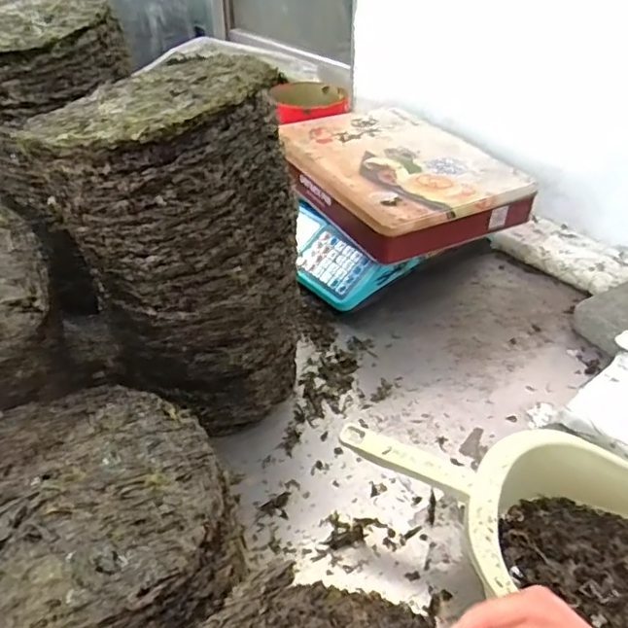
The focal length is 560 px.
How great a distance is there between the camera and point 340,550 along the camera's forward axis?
54.4cm

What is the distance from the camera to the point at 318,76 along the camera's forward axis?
1.429 meters

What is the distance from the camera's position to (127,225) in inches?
17.22

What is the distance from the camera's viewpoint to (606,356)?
0.788m

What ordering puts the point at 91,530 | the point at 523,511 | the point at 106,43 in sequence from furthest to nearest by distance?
1. the point at 106,43
2. the point at 523,511
3. the point at 91,530

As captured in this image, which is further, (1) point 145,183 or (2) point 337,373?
(2) point 337,373

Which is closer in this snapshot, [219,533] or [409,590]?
[219,533]

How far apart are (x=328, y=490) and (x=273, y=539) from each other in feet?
0.262

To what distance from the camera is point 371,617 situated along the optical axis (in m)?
0.306

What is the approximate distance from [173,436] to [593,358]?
2.036 feet

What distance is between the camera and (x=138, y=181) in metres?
0.406

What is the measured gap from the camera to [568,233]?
1.008 meters

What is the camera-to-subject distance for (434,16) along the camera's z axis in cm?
119.4

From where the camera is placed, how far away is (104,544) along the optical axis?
35.0 cm

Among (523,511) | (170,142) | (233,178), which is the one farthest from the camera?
(523,511)

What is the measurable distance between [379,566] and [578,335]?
0.486 metres

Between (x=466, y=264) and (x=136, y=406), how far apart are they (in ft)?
2.286

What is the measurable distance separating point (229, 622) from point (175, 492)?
11.1 centimetres

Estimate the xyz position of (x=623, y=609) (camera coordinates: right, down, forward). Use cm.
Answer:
(26.8, 25.6, 48.6)

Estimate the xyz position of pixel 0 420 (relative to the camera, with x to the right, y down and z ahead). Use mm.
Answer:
(-238, 81, 425)

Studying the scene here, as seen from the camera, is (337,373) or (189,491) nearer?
(189,491)

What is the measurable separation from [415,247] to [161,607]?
580 mm

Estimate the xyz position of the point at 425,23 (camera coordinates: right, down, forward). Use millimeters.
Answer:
(244, -636, 1229)
